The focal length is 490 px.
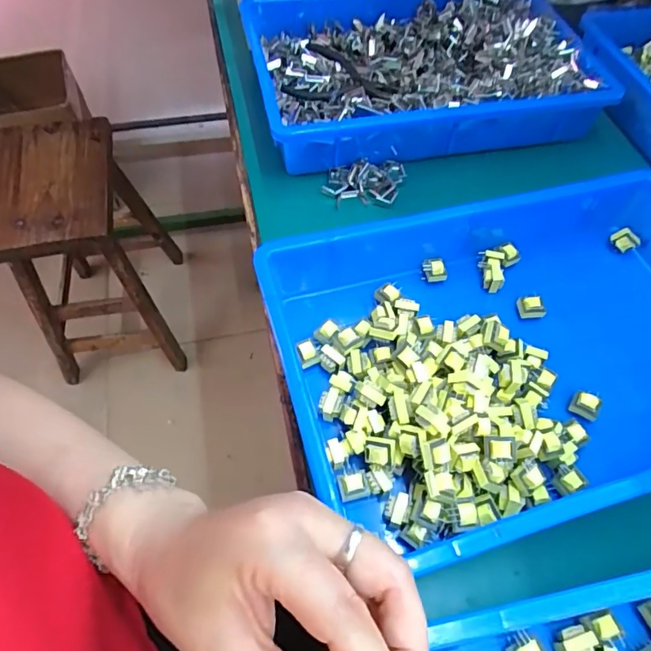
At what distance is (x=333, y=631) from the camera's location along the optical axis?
0.544 ft

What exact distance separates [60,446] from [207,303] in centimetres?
109.8

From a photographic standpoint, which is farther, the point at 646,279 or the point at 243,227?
the point at 243,227

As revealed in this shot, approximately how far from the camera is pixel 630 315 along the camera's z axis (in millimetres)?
418

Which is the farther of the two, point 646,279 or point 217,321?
point 217,321

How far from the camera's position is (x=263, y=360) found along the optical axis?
123.5 centimetres

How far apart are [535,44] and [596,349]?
13.98 inches

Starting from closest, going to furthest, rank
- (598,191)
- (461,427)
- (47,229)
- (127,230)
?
(461,427) < (598,191) < (47,229) < (127,230)

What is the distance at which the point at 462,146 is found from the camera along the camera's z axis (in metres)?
0.514

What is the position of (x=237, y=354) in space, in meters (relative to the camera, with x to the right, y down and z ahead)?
(-0.218, 0.073, 1.227)

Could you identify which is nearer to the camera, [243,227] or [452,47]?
[452,47]

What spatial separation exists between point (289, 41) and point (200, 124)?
1.123 m

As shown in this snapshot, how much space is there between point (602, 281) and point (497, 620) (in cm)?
31.9

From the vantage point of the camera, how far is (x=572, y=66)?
1.635 feet

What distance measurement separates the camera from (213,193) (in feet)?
5.402

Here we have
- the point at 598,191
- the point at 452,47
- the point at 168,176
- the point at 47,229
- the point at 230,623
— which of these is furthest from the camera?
the point at 168,176

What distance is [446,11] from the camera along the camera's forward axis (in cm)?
56.7

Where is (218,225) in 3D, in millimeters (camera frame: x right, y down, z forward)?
(-295, -277, 1365)

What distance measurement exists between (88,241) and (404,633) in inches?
31.88

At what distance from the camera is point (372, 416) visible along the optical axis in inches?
13.54

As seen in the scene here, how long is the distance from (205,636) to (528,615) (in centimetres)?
16.3

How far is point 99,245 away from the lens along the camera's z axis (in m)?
0.836

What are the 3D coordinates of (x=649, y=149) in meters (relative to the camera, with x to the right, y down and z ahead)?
(0.346, -0.189, 0.509)
